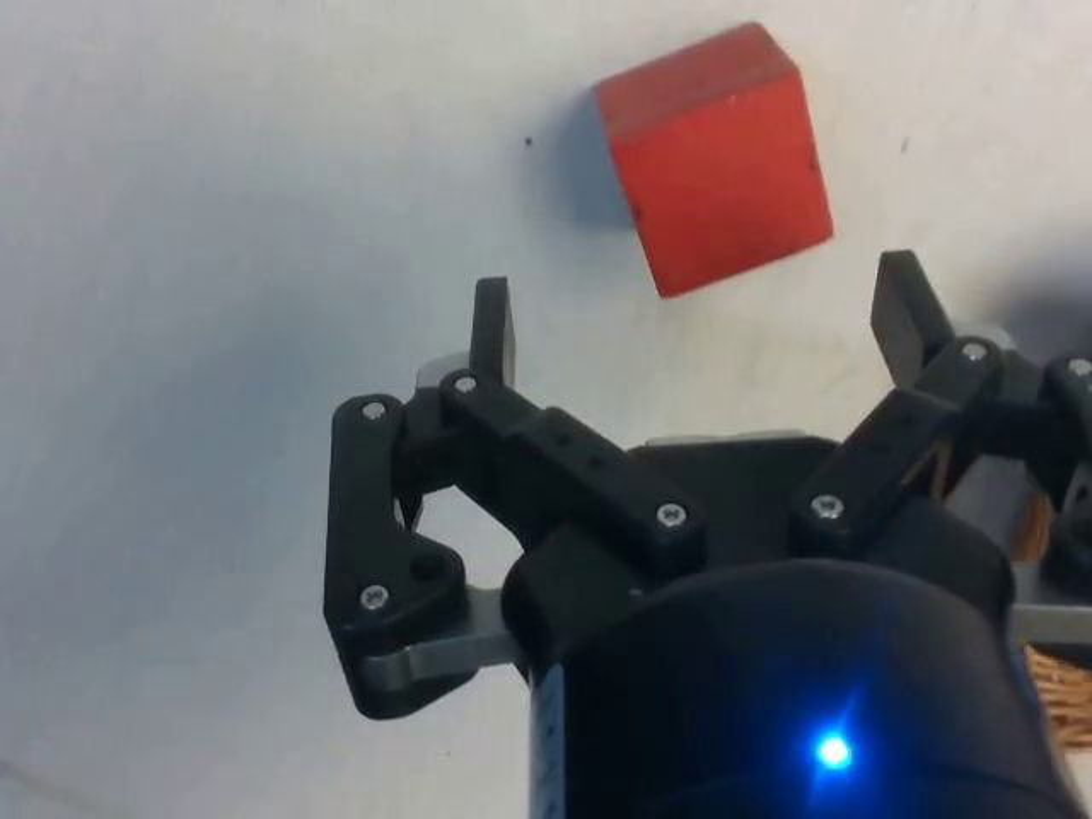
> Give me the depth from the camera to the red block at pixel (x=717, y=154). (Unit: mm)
Approx. 268 mm
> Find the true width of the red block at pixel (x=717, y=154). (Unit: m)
Approx. 0.05 m
